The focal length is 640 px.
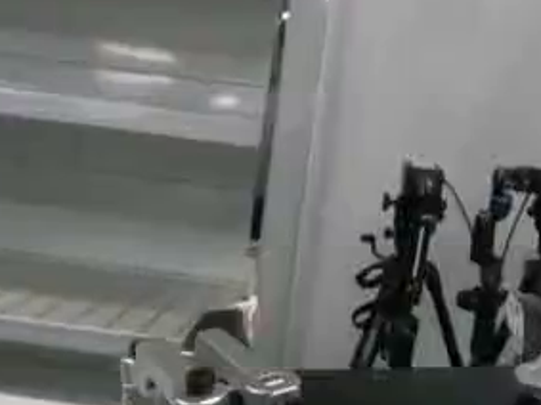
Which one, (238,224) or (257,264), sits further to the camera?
(238,224)

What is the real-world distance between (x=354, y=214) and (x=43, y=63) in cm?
77.7

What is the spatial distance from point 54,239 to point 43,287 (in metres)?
0.22

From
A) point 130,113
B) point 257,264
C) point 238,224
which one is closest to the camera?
point 257,264

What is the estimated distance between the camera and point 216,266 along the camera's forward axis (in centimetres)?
144.0

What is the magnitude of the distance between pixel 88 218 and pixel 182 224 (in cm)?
21.0

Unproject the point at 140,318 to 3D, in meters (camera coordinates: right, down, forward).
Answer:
(-0.224, 0.204, 1.186)

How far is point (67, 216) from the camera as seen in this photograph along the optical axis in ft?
4.88

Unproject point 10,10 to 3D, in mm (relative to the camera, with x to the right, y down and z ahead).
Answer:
(-567, -427, 1491)

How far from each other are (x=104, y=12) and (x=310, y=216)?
647mm

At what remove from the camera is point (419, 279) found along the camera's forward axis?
0.99 meters

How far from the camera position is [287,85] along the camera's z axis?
2.973 feet

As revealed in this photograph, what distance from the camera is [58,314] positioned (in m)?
1.17

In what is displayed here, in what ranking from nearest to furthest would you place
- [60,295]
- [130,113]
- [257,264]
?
[257,264]
[130,113]
[60,295]

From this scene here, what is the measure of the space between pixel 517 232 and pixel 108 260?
0.92 meters

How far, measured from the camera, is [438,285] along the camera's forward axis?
113.7cm

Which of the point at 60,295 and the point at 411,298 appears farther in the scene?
the point at 60,295

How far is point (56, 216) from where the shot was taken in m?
1.49

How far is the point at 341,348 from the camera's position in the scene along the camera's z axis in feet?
4.90

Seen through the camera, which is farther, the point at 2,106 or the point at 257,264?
the point at 2,106

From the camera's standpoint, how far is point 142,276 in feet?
4.73

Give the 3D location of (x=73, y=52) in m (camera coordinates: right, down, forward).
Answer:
(-0.428, -0.334, 1.476)

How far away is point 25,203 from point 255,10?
0.66m
